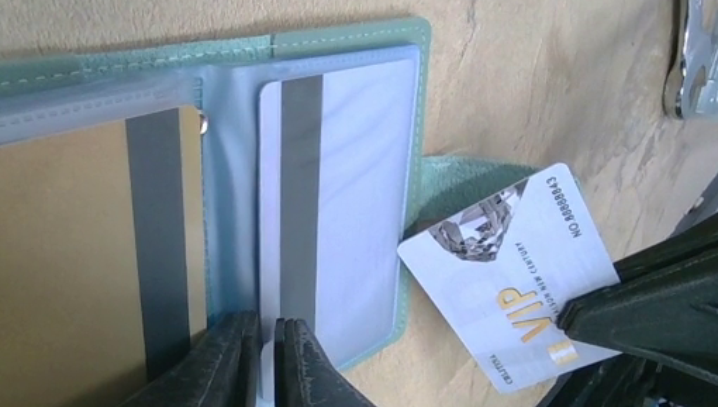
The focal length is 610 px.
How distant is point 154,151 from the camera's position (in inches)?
4.13

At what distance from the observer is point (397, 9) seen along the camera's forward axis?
0.170 m

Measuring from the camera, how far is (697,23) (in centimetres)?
33.8

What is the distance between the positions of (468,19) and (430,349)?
0.394 ft

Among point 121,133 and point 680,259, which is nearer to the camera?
point 121,133

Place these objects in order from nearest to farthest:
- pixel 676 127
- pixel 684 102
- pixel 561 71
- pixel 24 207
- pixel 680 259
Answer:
pixel 24 207
pixel 680 259
pixel 561 71
pixel 684 102
pixel 676 127

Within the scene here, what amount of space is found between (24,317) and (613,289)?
0.569 ft

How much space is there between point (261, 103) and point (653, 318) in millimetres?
145

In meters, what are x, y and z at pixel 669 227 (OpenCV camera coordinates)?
(0.213, 0.017, 0.443)

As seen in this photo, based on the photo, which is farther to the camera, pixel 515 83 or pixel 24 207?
pixel 515 83

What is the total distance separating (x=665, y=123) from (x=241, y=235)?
31.4 cm

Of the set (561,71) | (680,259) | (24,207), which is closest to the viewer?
(24,207)

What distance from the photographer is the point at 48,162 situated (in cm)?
8.9

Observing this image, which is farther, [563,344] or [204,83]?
[563,344]

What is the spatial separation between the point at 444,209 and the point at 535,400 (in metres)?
0.178

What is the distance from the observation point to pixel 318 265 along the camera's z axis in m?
0.157

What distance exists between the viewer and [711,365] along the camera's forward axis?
20.5 centimetres

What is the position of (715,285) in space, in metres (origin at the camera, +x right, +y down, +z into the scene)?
(0.105, 0.025, 0.191)

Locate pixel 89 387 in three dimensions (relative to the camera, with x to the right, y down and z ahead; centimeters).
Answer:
(-4.9, 3.3, 10.4)

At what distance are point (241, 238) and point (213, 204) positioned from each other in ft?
0.039

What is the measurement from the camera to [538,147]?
257mm

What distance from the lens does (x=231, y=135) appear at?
12.6cm

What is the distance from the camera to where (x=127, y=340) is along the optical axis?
0.356 ft
